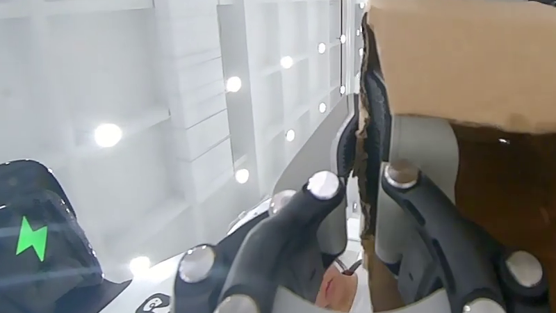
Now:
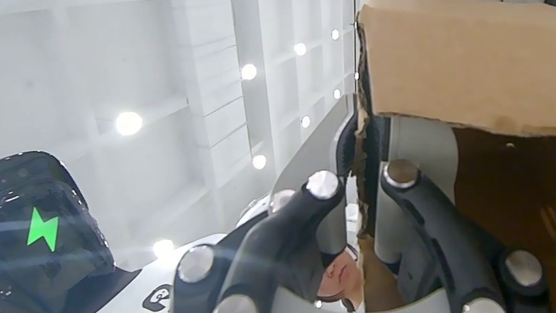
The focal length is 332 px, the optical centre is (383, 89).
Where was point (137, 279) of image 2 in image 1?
[128, 290]
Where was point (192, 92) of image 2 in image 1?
[175, 103]
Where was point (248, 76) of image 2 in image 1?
[233, 88]
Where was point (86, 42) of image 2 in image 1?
[67, 51]
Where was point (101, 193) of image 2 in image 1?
[77, 207]
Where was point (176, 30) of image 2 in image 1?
[160, 41]
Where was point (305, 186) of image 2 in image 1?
on the gripper
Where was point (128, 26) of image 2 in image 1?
[111, 35]
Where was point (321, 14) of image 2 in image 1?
[308, 28]
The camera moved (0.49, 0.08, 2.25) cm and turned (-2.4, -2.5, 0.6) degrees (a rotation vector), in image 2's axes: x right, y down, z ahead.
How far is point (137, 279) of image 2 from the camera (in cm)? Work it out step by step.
Match in image 1: (128, 290)
Lens distortion: too large to triangulate
Estimated depth ≈ 36.6 cm
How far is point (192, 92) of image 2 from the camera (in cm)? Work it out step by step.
Match in image 1: (175, 103)
Lens distortion: too large to triangulate
Estimated depth ≈ 423.0 cm
